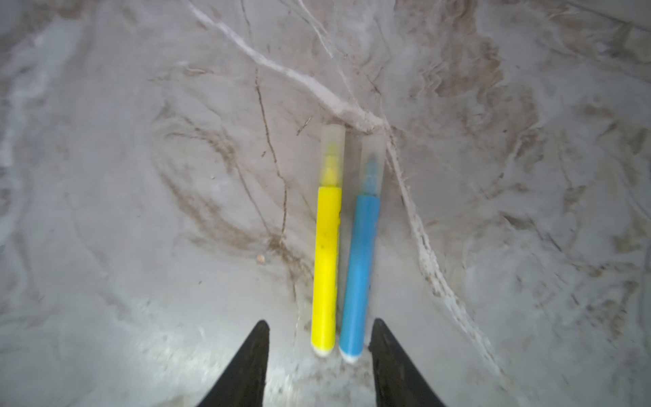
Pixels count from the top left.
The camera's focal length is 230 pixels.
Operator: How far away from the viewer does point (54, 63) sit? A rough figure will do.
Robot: about 142 mm
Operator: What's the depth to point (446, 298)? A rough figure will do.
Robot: about 157 mm
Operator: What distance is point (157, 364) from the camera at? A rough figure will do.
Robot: about 150 mm
